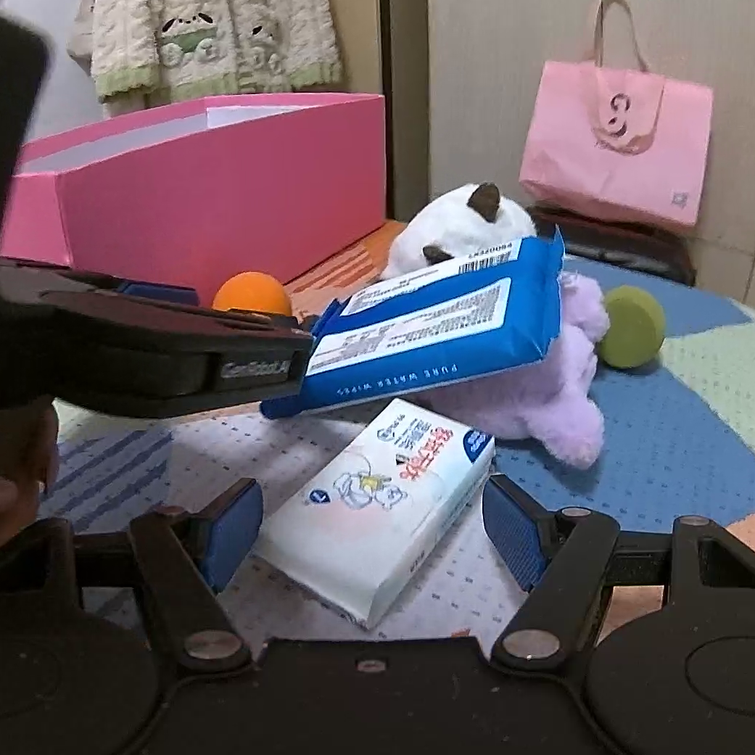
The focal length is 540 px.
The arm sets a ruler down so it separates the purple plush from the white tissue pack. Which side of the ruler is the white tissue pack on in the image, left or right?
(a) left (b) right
(a)
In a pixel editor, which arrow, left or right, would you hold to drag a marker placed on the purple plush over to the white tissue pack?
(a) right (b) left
(b)
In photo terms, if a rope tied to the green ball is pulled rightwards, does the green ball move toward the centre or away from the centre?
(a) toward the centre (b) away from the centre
(b)
